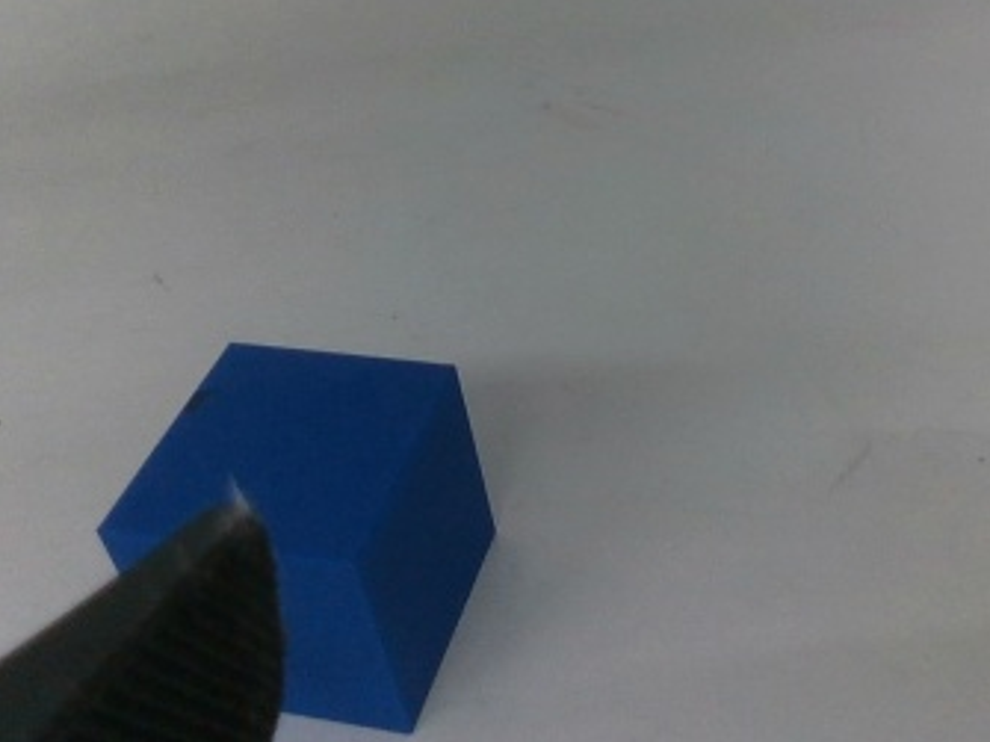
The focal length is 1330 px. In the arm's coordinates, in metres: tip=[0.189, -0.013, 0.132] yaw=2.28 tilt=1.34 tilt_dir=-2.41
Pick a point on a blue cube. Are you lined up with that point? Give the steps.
Blue cube: at (320, 433)
Where the gripper would land if lowered vertically: below the picture
Error right in the picture ≈ -0.067 m
Error up in the picture ≈ 0.103 m
Picture right, in the arm's axes = (cos(yaw), sin(yaw)) = (cos(2.28), sin(2.28)) = (-0.651, 0.759)
Picture up, in the arm's axes = (-sin(yaw), cos(yaw)) = (-0.759, -0.651)
Move = error right × picture right + error up × picture up = -0.067 × (-0.651, 0.759) + 0.103 × (-0.759, -0.651) = (-0.035, -0.118) m
Goal = tip + move = (0.189, -0.013) + (-0.035, -0.118) = (0.154, -0.131) m
Length of the move = √((-0.035)² + (-0.118)²) = 0.123 m
Lined up (within 0.02 m)? 0.123 ≥ 0.02, so no
